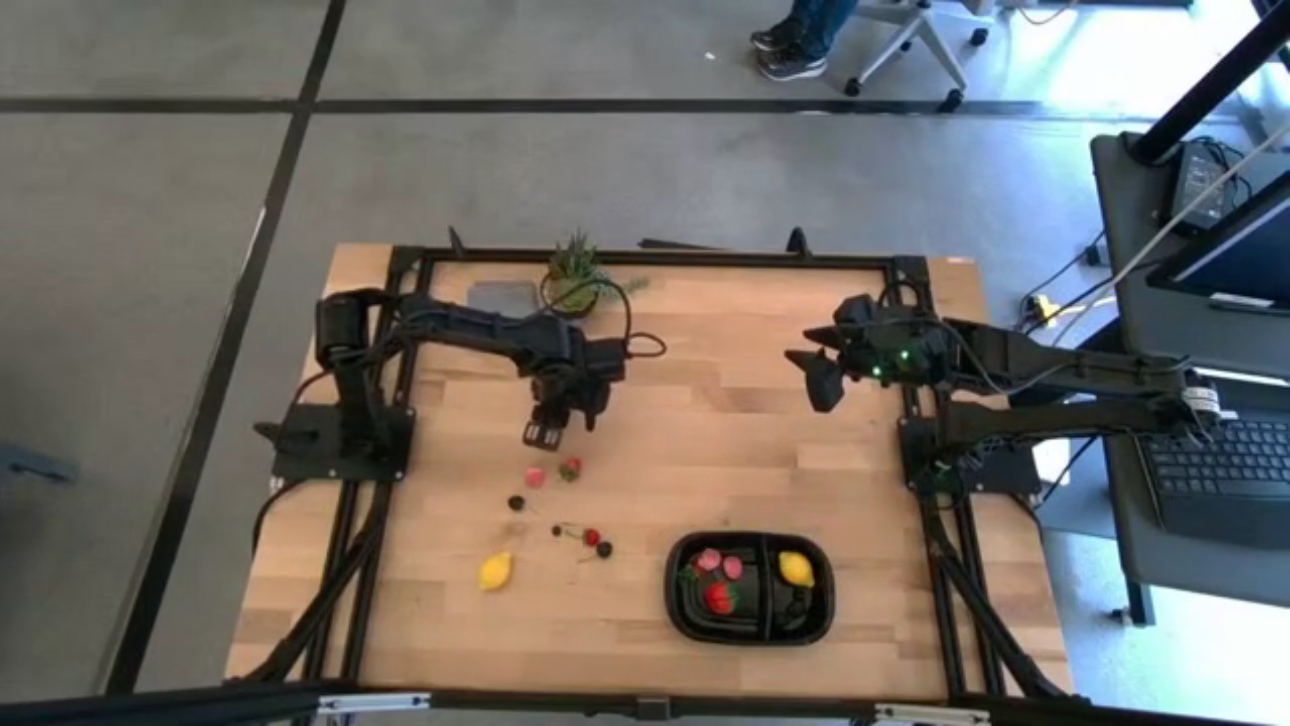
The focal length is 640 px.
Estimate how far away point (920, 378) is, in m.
0.77
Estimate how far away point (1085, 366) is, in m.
0.71
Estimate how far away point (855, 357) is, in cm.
82.0
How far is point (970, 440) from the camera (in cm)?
88.9
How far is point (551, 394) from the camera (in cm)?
93.8
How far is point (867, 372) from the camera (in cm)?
81.6
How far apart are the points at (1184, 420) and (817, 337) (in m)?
0.42
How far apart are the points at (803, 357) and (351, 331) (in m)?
0.56
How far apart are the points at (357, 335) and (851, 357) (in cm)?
59.3
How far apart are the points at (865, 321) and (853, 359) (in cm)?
5.5
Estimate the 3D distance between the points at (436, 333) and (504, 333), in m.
0.09
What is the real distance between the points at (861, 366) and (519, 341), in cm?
43.3
